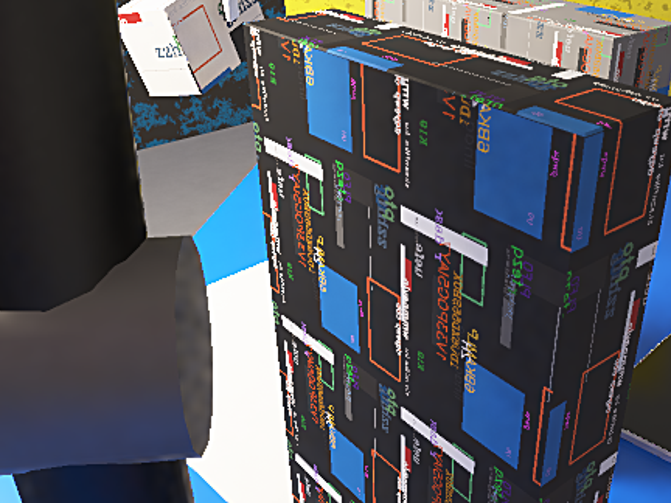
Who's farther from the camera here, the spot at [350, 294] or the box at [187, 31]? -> the box at [187, 31]
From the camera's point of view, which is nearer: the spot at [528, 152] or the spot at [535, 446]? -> the spot at [528, 152]
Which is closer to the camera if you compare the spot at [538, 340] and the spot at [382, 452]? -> the spot at [538, 340]
